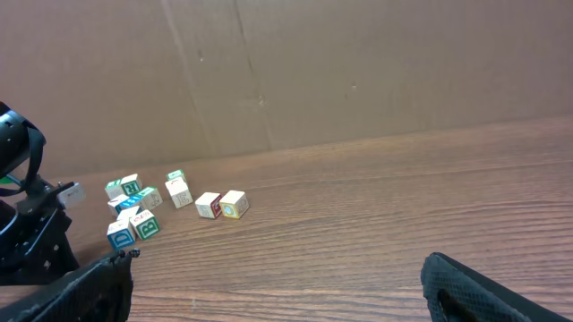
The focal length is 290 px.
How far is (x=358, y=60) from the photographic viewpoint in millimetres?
542

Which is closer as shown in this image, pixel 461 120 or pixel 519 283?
pixel 519 283

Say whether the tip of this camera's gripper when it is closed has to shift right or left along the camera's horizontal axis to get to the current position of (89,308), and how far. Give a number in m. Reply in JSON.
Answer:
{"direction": "left", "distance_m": 0.047}

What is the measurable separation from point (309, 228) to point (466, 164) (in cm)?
27.0

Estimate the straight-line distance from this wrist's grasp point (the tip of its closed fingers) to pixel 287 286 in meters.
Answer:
0.240

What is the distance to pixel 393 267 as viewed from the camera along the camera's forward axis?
1.000 feet

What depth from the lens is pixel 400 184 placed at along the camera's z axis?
437 mm

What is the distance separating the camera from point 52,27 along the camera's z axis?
24.00 inches

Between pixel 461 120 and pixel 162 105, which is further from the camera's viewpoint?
pixel 162 105

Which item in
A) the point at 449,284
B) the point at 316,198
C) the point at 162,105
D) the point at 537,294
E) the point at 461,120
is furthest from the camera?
the point at 162,105

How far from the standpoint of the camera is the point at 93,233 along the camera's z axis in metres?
0.490

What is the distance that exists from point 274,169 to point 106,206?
345 mm

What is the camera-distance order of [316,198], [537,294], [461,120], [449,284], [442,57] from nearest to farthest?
1. [449,284]
2. [537,294]
3. [316,198]
4. [442,57]
5. [461,120]

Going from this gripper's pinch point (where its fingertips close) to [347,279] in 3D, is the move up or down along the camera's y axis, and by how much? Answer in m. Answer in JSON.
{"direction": "down", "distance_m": 0.091}

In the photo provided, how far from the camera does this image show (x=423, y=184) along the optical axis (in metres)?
0.425

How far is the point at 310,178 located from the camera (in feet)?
1.670

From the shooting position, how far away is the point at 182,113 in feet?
2.139

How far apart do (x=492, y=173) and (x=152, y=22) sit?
64.9 centimetres

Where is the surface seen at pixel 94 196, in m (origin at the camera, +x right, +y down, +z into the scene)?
(-0.413, 0.079, 0.628)

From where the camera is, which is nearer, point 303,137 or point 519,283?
point 519,283

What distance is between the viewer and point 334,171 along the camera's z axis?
1.690 feet

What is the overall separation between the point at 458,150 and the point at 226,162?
0.455 m

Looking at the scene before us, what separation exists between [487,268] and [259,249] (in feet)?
0.815

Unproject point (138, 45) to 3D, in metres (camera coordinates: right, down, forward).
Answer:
(-0.300, -0.237, 0.594)

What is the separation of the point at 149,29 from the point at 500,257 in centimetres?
66.9

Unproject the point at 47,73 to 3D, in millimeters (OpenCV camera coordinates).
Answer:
(-548, -200, 668)

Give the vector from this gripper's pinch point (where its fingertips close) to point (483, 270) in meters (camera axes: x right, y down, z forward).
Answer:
(0.194, 0.073, 0.185)
